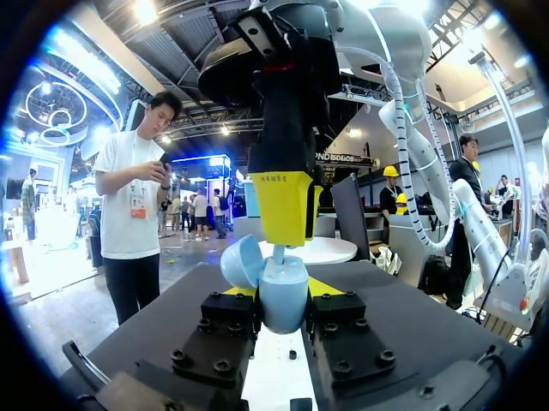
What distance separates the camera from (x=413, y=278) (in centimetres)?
152.2

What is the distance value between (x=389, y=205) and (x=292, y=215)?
2615 mm

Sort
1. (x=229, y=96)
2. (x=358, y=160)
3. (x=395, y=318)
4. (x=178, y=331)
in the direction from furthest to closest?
(x=358, y=160)
(x=395, y=318)
(x=178, y=331)
(x=229, y=96)

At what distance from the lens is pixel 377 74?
1.973m

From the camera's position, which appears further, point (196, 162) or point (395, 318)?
point (196, 162)

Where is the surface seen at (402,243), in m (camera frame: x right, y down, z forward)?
(1.402, 0.398, 1.751)

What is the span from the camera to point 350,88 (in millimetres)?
2936

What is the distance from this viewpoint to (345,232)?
1.331 metres

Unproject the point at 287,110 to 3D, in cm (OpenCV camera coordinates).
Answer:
(0.3, -5.0, 8.2)

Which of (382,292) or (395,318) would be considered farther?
(382,292)

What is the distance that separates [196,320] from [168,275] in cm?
228.2

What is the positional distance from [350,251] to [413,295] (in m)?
0.624

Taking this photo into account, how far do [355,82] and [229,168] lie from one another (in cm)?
519.7

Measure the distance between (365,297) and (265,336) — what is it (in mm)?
265

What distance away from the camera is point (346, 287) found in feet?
1.470

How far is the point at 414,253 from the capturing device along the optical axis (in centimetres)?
156.6

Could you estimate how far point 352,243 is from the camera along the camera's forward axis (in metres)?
1.144

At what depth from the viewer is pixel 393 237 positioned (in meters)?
1.924

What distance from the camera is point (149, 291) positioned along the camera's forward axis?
2.295ft

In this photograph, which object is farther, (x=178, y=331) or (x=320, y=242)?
(x=320, y=242)

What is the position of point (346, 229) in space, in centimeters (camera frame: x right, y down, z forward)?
(47.7, 15.1, 128.0)

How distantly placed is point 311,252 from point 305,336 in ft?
2.410

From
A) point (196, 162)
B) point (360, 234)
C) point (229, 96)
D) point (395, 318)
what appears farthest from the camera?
point (196, 162)
